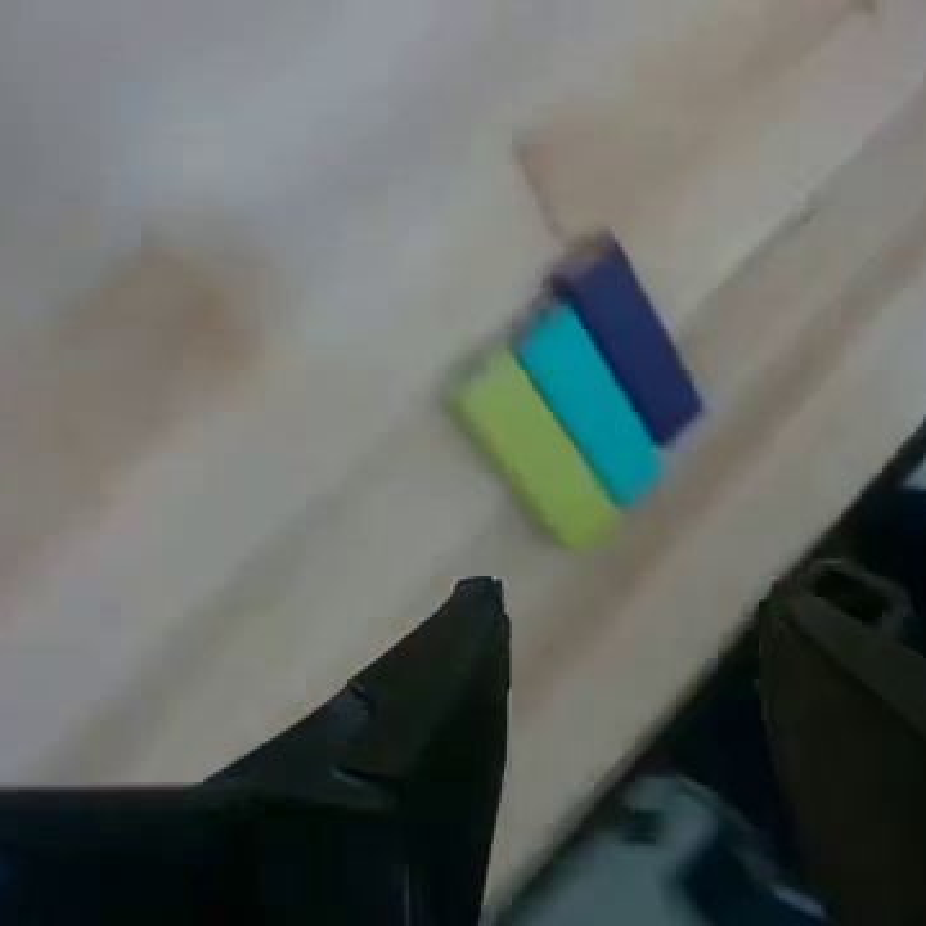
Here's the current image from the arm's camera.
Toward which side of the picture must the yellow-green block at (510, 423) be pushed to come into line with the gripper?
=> Right.
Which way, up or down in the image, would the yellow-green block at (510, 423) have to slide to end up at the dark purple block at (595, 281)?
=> Up.
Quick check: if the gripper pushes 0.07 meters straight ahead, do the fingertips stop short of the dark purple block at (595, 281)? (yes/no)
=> Yes.
